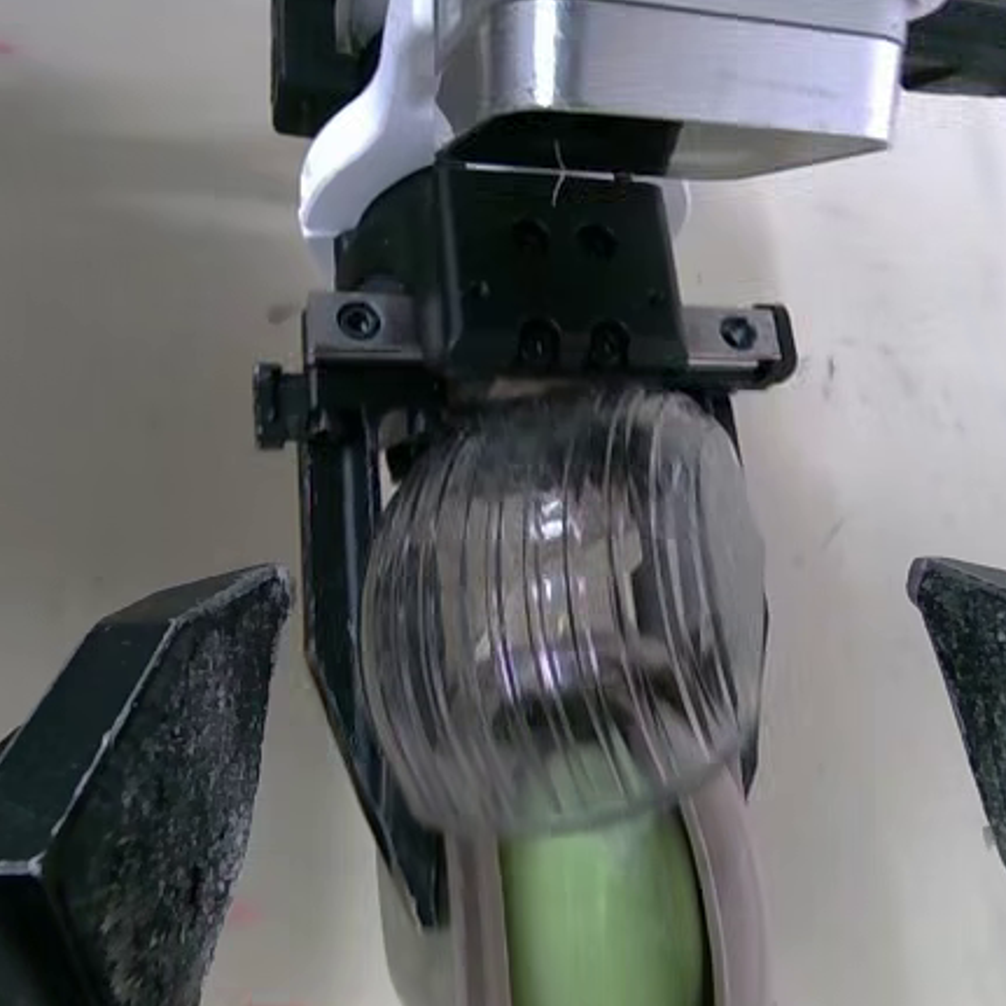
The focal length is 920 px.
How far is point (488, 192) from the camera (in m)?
0.115
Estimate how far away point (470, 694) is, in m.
0.098
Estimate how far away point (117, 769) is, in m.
0.064
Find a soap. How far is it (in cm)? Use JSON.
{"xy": [598, 946], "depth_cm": 9.8}
